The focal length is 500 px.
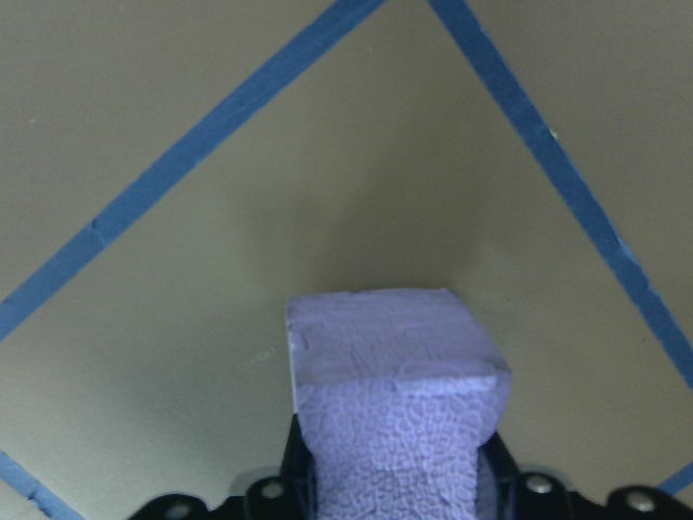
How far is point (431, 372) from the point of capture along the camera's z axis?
12.7 centimetres

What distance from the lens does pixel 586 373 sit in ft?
0.67

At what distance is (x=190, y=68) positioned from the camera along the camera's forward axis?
0.540ft

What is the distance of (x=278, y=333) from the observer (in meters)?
0.19

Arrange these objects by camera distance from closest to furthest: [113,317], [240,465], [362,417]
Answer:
[362,417] → [113,317] → [240,465]

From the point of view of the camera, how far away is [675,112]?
17.9 cm

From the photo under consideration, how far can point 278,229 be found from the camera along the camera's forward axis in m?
0.18

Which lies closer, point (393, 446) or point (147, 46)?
point (393, 446)

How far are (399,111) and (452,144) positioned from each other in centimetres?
2.2

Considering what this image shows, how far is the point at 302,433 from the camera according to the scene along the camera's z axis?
0.13 meters

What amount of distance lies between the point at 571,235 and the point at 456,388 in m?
0.09

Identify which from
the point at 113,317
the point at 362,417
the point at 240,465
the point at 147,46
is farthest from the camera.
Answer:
the point at 240,465

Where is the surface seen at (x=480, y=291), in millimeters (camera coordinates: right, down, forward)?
(49, 13, 192)

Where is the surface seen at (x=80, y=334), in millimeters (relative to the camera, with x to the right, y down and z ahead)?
(-101, 29, 186)

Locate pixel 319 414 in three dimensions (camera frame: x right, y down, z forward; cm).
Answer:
(-0.8, 3.9, 12.4)

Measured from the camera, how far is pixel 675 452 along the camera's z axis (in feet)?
0.71

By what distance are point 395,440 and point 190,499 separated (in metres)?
0.05

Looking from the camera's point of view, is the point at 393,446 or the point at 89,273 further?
the point at 89,273

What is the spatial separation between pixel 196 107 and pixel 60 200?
5.8cm

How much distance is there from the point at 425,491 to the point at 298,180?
106mm

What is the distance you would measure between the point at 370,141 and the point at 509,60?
0.05m

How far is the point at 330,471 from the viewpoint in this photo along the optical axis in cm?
12.9

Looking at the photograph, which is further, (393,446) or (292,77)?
(292,77)
